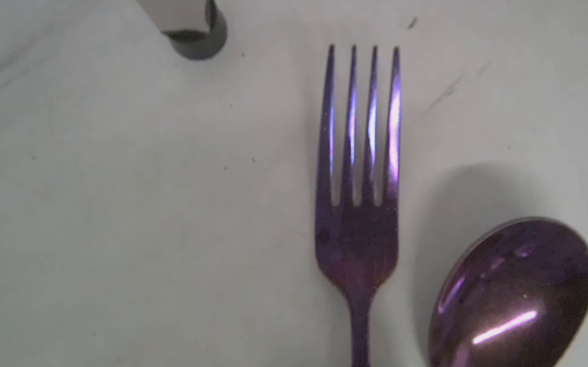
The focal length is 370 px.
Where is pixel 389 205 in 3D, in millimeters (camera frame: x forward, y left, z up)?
(100, -26, -6)

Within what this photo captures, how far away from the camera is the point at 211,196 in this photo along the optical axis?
0.339ft

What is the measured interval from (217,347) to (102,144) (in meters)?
0.060

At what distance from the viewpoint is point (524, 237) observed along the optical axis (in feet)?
0.301

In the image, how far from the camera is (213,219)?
10.3 centimetres

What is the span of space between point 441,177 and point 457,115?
0.70 inches

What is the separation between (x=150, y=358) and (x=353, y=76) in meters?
0.091

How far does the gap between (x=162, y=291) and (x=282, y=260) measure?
3.3 cm

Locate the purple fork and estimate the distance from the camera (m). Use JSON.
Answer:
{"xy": [357, 231], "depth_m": 0.100}

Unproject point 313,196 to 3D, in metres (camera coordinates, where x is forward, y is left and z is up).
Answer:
(0.103, -0.006, -0.003)

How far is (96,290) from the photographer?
0.332ft

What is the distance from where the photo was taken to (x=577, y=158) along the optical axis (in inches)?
4.20

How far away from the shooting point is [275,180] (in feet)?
0.340

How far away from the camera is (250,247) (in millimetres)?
102

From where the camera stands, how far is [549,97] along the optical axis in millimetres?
108
